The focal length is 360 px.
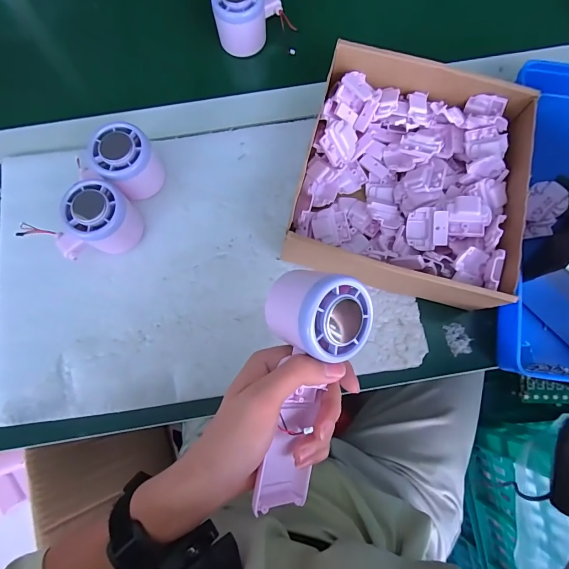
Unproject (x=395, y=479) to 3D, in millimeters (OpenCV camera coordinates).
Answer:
(145, 255, 473)

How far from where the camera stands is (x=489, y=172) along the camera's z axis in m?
0.343

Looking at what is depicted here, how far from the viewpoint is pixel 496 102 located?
342 millimetres

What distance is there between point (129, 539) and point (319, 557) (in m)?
0.153

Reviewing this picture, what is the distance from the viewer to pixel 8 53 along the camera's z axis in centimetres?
68.6

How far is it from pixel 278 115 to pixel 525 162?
0.881 ft

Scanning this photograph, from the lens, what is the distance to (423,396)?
524 mm

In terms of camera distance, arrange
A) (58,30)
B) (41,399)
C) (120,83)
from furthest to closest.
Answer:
(120,83)
(58,30)
(41,399)

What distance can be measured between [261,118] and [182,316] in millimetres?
254

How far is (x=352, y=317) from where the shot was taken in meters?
0.232

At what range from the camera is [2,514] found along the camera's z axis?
2.117 feet

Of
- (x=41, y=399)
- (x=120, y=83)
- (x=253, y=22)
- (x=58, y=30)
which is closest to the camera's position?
(x=41, y=399)

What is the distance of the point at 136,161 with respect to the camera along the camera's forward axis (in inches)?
13.02

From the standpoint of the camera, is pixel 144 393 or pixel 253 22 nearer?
pixel 144 393

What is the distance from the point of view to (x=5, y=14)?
2.131 ft

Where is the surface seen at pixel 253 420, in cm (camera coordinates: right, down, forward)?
(-1.8, 8.1, 21.6)

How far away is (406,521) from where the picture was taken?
0.421 m

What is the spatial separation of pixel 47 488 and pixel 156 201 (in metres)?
0.355

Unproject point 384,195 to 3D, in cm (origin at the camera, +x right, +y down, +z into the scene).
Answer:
(10.0, -8.9, 36.2)

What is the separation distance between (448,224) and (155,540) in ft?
1.099

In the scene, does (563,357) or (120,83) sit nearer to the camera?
(563,357)

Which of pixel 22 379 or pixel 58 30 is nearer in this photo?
pixel 22 379

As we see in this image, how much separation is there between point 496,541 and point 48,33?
1.256 meters
